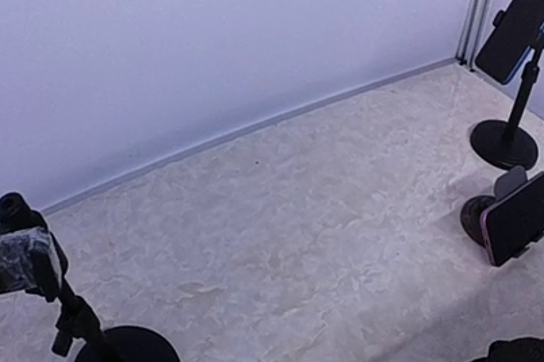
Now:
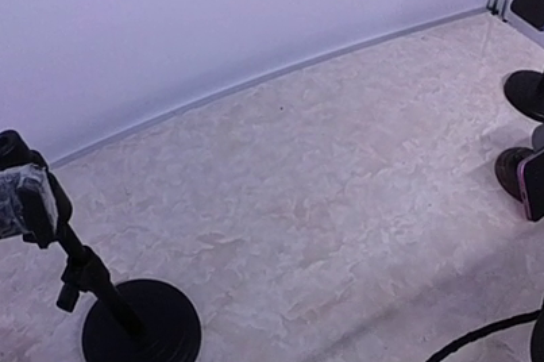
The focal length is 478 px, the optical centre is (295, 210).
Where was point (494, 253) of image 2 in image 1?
[459, 297]
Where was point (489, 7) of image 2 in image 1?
[457, 57]
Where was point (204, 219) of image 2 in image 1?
[184, 269]
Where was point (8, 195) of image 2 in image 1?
[18, 254]
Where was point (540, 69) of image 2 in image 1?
[505, 118]
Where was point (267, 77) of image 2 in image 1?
[244, 131]
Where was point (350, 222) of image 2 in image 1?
[322, 271]
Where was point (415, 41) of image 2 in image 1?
[385, 94]
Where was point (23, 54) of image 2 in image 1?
[13, 108]
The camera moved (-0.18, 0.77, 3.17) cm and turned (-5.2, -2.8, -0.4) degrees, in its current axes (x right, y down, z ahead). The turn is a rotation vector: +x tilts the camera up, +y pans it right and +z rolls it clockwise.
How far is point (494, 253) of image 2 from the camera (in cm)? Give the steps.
Same point in image 1: (459, 297)
Lens distortion: too large to triangulate
Estimated depth ≈ 47.0 cm
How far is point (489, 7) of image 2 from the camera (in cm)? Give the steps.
Same point in image 1: (457, 57)
Lens distortion: too large to triangulate
Estimated depth ≈ 85.5 cm
